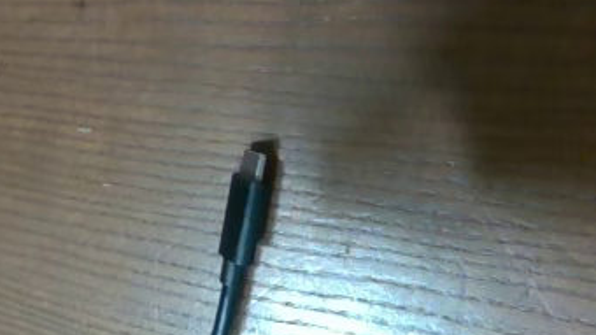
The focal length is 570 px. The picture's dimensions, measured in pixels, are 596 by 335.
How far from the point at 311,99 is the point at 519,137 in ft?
0.157

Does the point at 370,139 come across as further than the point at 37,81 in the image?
No

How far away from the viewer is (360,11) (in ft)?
0.451

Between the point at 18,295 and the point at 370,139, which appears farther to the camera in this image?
the point at 18,295

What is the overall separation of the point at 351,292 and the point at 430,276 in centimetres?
2.0

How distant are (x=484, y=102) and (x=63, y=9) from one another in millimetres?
115

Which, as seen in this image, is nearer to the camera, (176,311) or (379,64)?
(379,64)

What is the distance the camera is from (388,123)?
0.454 ft

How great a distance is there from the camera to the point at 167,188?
15.8cm

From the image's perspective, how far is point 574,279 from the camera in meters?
0.131

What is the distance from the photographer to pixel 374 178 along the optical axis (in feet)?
0.462

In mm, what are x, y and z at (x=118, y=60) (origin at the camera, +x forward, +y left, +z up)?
(157, 50, 30)

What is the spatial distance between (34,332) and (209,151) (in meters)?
0.092

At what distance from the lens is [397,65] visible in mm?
136

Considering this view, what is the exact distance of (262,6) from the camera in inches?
5.66

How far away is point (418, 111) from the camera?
136 millimetres

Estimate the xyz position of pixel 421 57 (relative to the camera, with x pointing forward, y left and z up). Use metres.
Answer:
(0.135, -0.027, 0.025)

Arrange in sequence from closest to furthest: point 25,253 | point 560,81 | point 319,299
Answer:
point 560,81 → point 319,299 → point 25,253

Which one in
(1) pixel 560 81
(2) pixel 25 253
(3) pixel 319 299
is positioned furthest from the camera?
(2) pixel 25 253

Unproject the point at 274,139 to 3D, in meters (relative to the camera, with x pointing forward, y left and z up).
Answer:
(0.147, 0.006, 0.007)

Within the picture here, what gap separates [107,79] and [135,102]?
0.011 m

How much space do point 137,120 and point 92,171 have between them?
0.88 inches

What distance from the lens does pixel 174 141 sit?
0.156 metres
